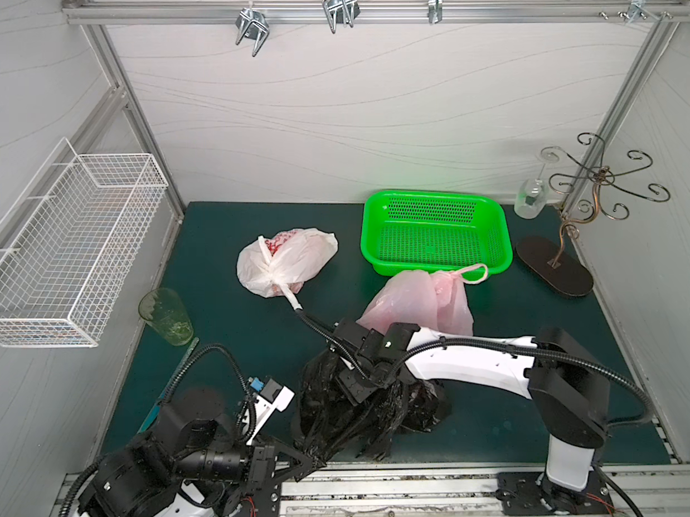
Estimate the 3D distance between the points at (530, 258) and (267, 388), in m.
0.798
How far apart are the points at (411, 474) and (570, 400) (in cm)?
44.0
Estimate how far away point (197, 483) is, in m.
0.638
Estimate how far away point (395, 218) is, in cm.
119.3
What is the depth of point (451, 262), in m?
1.104
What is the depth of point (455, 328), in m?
0.870
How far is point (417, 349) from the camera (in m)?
0.566
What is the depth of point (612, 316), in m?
1.061
